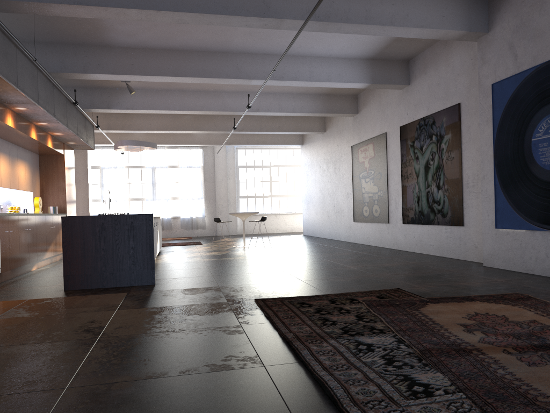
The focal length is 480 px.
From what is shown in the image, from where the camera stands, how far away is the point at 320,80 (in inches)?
370

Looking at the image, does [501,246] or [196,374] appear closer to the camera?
[196,374]

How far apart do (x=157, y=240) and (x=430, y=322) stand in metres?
7.47

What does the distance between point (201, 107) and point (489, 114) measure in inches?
278

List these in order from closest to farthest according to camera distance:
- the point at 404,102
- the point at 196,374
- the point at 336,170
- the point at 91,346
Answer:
the point at 196,374 → the point at 91,346 → the point at 404,102 → the point at 336,170

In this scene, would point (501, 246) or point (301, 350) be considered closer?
point (301, 350)

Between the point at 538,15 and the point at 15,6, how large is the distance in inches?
254

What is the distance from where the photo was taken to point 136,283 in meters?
6.38

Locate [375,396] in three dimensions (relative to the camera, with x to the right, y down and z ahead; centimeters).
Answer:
(39, 87, 231)

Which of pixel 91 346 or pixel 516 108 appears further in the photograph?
pixel 516 108

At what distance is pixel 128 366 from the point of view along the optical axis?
296 centimetres

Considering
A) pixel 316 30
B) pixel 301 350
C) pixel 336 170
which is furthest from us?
pixel 336 170

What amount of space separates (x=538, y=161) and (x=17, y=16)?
303 inches

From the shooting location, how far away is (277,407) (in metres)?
2.26

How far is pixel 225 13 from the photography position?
6.09m

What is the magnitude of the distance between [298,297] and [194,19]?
3.85 meters

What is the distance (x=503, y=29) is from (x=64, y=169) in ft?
31.6

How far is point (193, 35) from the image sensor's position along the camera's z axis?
26.5 feet

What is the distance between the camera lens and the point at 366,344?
3181 millimetres

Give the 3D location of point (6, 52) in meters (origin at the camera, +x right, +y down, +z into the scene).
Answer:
(-3.70, -2.09, 6.08)

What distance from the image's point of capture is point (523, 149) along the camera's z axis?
6367 millimetres

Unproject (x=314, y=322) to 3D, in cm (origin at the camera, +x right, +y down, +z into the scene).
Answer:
(16, 86, 390)

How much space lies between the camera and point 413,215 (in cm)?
988
